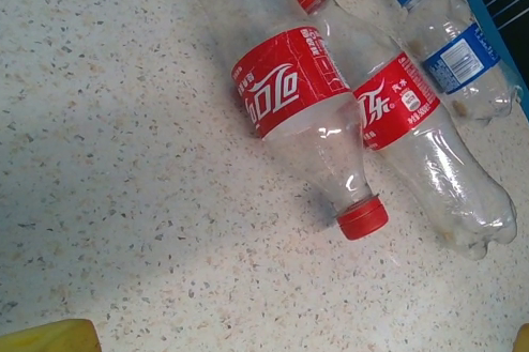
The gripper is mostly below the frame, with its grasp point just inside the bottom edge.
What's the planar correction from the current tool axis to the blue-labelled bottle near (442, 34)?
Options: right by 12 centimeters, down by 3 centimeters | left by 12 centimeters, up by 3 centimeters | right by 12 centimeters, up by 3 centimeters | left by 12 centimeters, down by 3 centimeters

right by 12 centimeters, up by 3 centimeters

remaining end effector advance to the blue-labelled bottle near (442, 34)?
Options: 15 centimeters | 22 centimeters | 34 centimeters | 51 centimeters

34 centimeters

